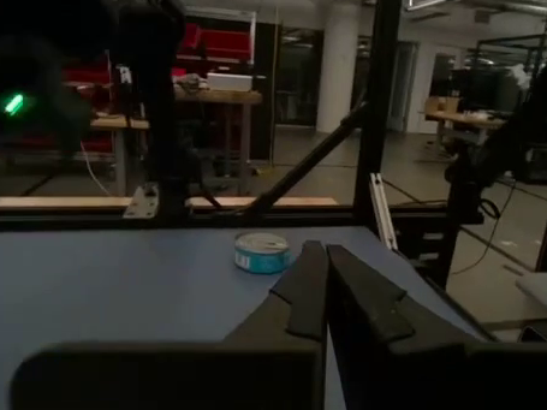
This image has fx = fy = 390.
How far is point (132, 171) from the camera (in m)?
3.218
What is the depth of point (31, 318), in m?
0.419
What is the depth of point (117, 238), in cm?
63.2
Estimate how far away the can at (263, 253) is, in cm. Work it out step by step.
Physical span ≈ 7.8 cm
Endpoints: (235, 253), (289, 253)
Span in pixels = 289 − 235 = 54 px
Distance from the camera = focal length × physical span ÷ span in pixels = 390 × 7.8 ÷ 54 = 56.3 cm
